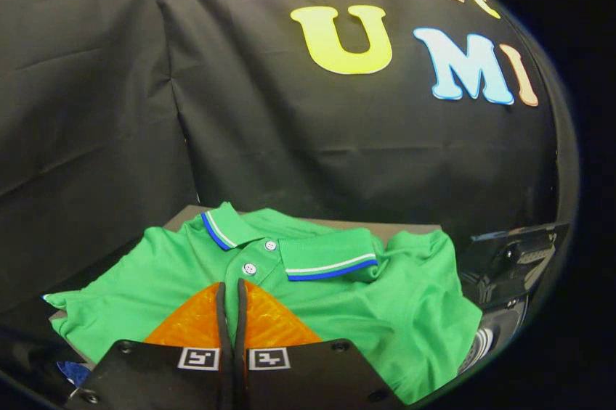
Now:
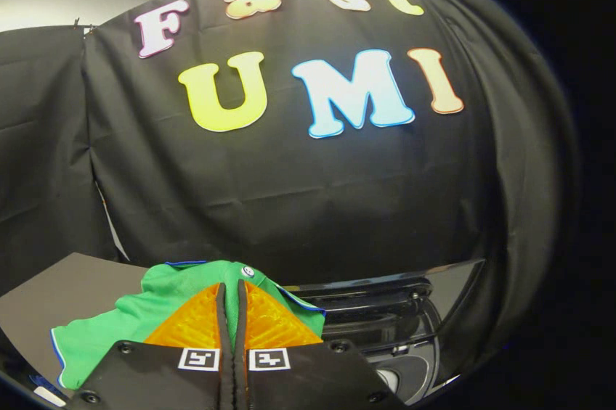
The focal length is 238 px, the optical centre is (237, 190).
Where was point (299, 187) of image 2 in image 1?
[418, 144]
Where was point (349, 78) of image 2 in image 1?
[465, 52]
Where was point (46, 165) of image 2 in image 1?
[117, 97]
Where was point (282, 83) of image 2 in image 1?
[403, 41]
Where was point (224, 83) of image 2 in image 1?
[344, 28]
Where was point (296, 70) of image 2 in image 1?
[417, 32]
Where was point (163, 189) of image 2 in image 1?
[267, 131]
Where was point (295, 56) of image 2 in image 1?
[413, 21]
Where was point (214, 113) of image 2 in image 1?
[335, 54]
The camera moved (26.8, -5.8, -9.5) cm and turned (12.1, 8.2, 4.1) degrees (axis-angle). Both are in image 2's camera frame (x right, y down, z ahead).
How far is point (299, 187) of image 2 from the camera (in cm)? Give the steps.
Match in image 1: (418, 144)
Lens distortion: too large to triangulate
Depth by eye: about 77.7 cm
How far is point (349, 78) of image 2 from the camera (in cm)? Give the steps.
Match in image 1: (465, 52)
Lens distortion: too large to triangulate
Depth by eye: about 62.6 cm
